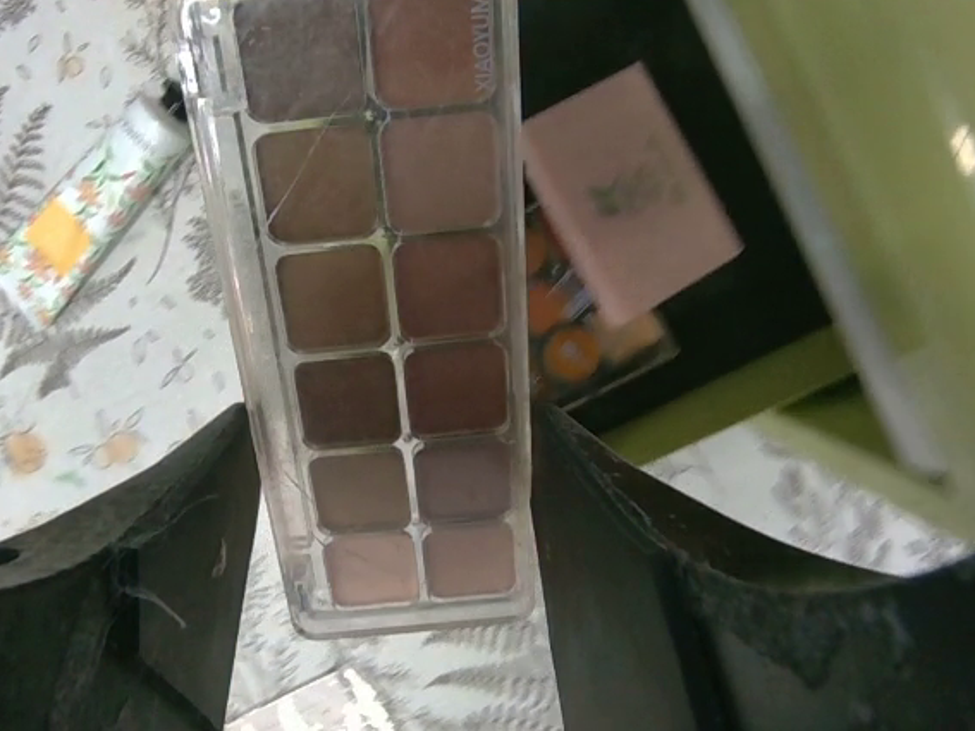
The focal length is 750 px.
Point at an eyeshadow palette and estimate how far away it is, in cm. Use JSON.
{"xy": [348, 61], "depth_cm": 11.5}
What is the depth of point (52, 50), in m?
0.299
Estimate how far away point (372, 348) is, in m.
0.135
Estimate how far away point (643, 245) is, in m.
0.244
